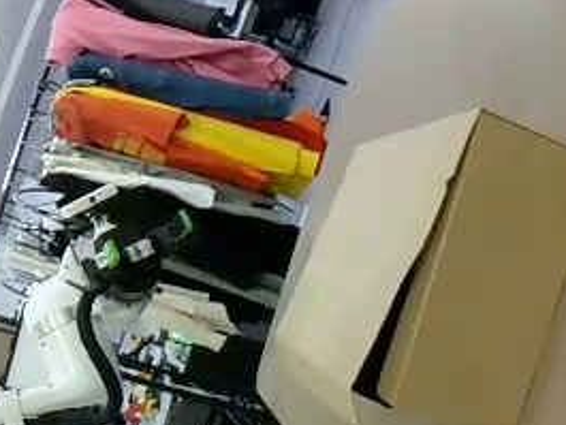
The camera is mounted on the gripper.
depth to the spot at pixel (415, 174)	501 mm
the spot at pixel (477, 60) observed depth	708 mm
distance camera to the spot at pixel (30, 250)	2083 mm
